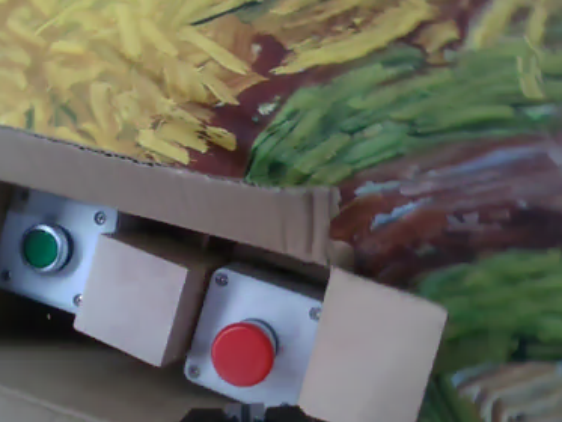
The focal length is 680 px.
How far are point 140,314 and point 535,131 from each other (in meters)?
0.252

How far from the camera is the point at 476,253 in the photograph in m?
0.413

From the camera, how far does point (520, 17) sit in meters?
0.409

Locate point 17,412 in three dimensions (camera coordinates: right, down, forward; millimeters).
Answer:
(-120, 91, 304)

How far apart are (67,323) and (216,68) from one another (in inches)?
7.24

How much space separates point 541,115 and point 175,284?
0.787 feet

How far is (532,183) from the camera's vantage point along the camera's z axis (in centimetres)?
40.9

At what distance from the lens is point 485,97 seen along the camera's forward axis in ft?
1.351

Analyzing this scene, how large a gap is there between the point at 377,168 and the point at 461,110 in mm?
60

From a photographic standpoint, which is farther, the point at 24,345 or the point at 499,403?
the point at 499,403

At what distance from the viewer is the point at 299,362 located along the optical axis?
1.061ft

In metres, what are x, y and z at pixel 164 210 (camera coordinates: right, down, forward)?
(-0.049, 0.000, 0.283)

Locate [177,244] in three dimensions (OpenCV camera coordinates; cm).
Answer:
(-5.5, 1.8, 35.8)

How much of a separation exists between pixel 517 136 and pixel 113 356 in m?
0.268

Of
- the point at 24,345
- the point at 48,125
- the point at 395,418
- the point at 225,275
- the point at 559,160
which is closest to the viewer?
the point at 395,418

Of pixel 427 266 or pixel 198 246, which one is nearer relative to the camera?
pixel 198 246

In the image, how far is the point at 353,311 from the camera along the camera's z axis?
0.280m

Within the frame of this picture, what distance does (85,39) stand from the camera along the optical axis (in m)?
0.446

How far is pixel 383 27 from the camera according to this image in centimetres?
42.0

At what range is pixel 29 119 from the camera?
450 millimetres

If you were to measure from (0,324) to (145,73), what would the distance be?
180mm

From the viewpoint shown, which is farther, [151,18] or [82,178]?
[151,18]

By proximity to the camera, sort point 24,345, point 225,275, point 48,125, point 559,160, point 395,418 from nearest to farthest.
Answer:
point 395,418
point 225,275
point 24,345
point 559,160
point 48,125
